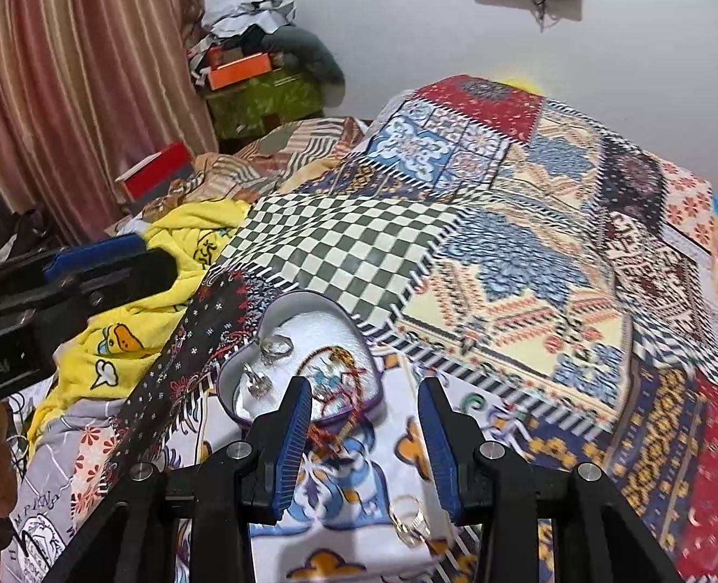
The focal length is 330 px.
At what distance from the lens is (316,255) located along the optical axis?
0.282m

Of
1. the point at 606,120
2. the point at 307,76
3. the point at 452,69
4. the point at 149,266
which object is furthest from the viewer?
the point at 307,76

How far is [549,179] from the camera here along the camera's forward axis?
0.459m

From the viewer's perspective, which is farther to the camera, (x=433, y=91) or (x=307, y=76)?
(x=307, y=76)

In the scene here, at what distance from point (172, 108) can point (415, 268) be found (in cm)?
178.2

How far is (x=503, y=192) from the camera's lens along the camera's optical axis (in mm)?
460

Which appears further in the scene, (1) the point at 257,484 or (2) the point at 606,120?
(2) the point at 606,120

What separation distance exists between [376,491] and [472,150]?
1.771ft

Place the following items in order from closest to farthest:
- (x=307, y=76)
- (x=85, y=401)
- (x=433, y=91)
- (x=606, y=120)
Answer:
(x=85, y=401) < (x=433, y=91) < (x=606, y=120) < (x=307, y=76)

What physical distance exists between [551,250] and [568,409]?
162mm

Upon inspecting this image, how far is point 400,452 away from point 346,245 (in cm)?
17.1

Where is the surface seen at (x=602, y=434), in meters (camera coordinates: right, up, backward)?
(0.152, -0.087, -0.153)

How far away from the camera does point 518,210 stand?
33.4 centimetres

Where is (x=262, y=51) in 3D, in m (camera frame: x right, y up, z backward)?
(-0.433, 1.095, -1.180)

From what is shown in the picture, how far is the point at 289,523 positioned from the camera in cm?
15.4

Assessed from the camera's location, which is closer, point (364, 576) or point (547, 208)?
point (364, 576)

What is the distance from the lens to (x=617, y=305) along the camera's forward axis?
21.8cm

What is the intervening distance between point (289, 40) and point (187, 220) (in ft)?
4.144

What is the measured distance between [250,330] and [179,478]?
19.9 centimetres

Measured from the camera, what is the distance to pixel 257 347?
0.212 m

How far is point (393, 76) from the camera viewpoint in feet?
4.353

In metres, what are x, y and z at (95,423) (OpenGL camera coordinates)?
(-0.378, -0.183, -0.338)

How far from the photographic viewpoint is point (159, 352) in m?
0.397
